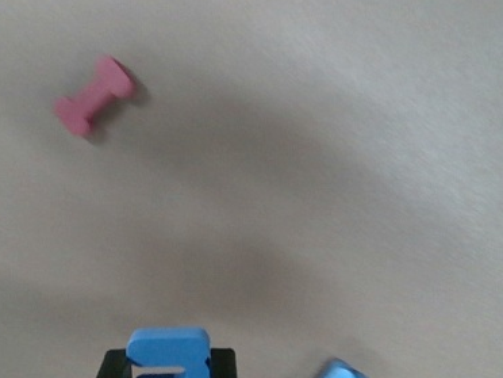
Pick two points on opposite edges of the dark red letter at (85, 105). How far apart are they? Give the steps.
Real size: about 3.2 cm
Opposite edges: (65, 126), (122, 69)
Apparent size = sqrt((122 - 65)^2 + (126 - 69)^2) = 81 px
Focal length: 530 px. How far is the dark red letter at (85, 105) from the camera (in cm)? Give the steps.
Distance = focal length * real size / apparent size = 530 * 3.2 / 81 = 20.9 cm
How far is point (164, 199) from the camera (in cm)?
20.3
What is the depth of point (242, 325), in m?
0.204
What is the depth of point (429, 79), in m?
0.181
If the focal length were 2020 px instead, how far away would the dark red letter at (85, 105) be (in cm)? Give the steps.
Distance = focal length * real size / apparent size = 2020 * 3.2 / 81 = 79.8 cm
